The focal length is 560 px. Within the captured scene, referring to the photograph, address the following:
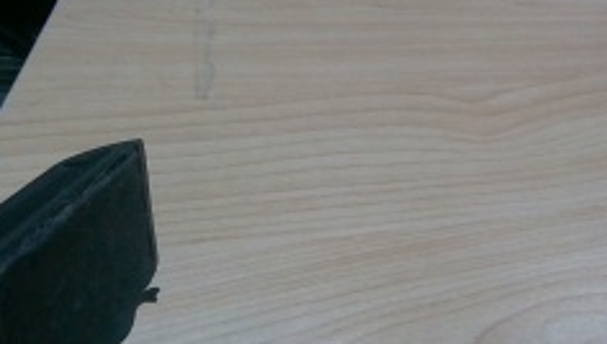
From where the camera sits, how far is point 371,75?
0.27 metres

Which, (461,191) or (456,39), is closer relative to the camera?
(461,191)

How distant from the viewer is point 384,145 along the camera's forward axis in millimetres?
223

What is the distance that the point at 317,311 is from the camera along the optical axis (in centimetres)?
16.2

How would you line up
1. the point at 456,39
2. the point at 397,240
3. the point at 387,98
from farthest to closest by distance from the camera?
the point at 456,39 → the point at 387,98 → the point at 397,240

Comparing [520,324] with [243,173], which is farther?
[243,173]

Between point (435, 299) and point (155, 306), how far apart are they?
8.0 centimetres

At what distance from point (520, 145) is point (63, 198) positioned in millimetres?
191

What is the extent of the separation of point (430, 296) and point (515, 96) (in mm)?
127

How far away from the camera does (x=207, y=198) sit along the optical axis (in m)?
0.20

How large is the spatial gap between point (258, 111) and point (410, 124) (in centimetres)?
6.5

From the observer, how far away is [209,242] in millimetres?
184

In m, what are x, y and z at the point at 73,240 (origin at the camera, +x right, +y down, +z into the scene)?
(-0.027, 0.008, 0.071)

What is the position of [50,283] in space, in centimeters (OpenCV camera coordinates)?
(-2.8, 1.3, 6.8)

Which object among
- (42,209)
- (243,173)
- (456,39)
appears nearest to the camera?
(42,209)

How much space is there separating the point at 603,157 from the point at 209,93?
0.17 meters

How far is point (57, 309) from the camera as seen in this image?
6.9cm

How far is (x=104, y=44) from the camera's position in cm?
29.0

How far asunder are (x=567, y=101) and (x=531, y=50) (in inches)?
2.02

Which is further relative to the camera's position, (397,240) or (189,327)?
(397,240)

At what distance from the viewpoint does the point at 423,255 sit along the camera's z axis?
177mm

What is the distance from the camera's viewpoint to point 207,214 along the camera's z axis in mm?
194

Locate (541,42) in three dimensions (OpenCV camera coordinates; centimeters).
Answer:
(13.2, -7.2, 29.3)
